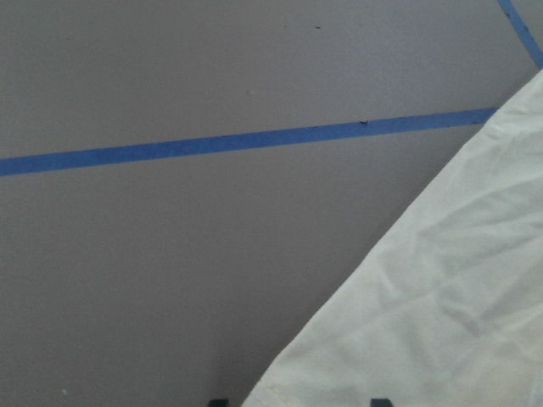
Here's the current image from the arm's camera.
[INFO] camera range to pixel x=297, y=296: 7 in
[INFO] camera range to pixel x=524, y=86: 10 in
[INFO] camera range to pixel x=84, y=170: 8 in
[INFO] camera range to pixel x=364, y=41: 10 in
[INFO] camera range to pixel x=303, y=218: 8 in
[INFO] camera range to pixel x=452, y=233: 8 in
